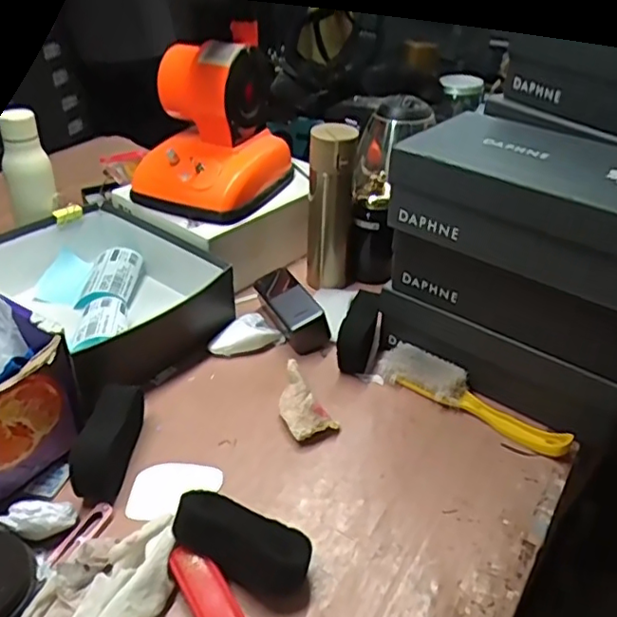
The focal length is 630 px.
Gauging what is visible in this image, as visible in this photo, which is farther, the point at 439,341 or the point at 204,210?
the point at 204,210

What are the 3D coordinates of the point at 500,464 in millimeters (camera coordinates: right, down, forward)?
(204, 166, 669)

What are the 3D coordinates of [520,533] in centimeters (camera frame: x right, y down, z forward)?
(20.3, 21.5, 60.0)

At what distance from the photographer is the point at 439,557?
57.6 cm

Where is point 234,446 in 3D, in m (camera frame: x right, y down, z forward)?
(-0.081, 0.152, 0.690)

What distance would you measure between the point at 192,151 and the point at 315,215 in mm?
191

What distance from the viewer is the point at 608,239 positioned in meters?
0.547

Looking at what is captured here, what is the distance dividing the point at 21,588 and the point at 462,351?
0.501 meters

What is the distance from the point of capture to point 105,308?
798mm

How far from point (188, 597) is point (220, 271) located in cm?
41.0

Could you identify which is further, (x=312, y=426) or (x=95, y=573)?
(x=312, y=426)

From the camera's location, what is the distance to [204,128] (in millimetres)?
883

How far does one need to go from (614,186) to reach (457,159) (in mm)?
148

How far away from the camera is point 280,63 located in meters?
1.103

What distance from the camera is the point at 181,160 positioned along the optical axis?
86.9cm

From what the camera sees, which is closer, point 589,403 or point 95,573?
point 95,573

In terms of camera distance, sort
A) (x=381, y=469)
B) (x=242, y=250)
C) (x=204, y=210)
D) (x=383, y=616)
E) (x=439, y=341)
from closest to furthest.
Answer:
(x=383, y=616), (x=381, y=469), (x=439, y=341), (x=204, y=210), (x=242, y=250)

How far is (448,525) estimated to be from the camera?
608 mm

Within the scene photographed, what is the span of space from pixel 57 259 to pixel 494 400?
65.7 cm

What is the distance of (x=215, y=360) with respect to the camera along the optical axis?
2.600ft

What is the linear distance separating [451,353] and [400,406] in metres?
0.087

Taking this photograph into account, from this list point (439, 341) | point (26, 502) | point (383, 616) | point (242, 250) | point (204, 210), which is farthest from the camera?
point (242, 250)

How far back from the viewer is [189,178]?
0.858 m
